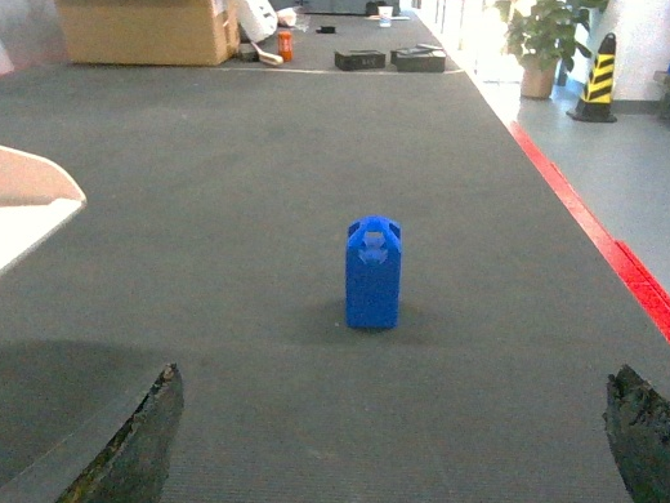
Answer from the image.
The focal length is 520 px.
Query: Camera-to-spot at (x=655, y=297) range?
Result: 49.7 centimetres
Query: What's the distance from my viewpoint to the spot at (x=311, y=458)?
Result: 33.7 centimetres
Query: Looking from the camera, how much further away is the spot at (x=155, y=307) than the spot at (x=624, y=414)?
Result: 39.4 centimetres
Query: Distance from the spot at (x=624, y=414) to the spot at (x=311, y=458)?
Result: 27.7 centimetres
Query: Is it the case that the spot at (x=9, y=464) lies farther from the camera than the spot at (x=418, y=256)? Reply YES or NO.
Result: NO
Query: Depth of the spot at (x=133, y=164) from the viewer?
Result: 82.9 centimetres
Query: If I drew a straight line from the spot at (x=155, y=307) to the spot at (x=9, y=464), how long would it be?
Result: 17.9 centimetres
